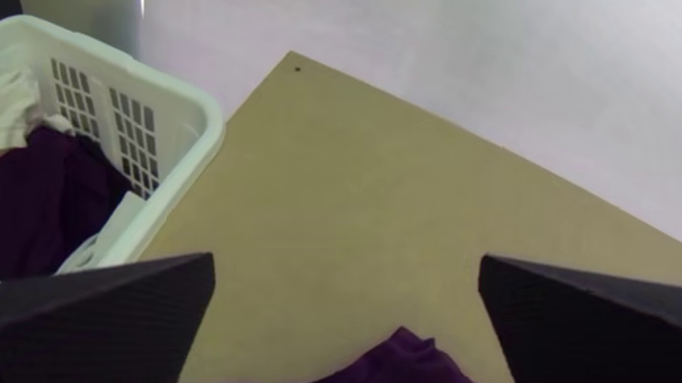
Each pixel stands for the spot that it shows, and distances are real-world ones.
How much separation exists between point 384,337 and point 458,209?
0.522ft

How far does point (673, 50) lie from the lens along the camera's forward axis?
43.0cm

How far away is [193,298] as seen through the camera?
97mm

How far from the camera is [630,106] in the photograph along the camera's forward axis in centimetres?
51.5

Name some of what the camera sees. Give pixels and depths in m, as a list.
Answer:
- basket [186,118]: 0.459 m

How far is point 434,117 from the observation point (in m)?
0.52

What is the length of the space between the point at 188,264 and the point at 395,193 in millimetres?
359

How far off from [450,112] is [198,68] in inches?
18.94

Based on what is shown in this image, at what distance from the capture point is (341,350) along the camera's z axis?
34.1cm

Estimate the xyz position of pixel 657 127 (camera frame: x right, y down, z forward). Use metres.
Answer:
(0.442, -0.079, 0.515)

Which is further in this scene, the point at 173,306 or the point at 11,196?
the point at 11,196

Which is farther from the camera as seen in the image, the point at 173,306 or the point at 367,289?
the point at 367,289

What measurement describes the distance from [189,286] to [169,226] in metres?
0.30

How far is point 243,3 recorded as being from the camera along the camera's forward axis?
0.66m

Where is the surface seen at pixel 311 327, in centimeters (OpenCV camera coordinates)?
(-2.3, 10.8, 34.8)

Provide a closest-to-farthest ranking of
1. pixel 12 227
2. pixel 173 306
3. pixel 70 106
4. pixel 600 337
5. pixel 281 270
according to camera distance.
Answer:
1. pixel 600 337
2. pixel 173 306
3. pixel 281 270
4. pixel 12 227
5. pixel 70 106

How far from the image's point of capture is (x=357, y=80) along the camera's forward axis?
1.722ft

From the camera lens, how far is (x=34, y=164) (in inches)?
18.27
